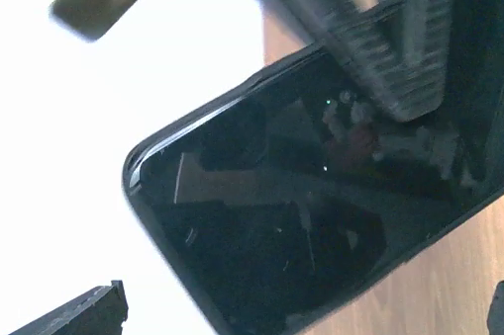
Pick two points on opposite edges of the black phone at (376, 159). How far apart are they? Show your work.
Actual size ≈ 7.4 cm
Edge pixels: (308, 46), (428, 245)
Apparent size = √((428 - 308)² + (245 - 46)²) = 232 px
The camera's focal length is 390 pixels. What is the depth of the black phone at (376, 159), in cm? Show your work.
Distance = focal length × actual size / apparent size = 390 × 7.4 / 232 = 12.4 cm
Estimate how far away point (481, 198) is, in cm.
13.0
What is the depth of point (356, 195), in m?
0.121
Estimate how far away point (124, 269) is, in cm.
50.6
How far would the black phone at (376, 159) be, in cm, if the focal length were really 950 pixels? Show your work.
Distance = focal length × actual size / apparent size = 950 × 7.4 / 232 = 30.3 cm
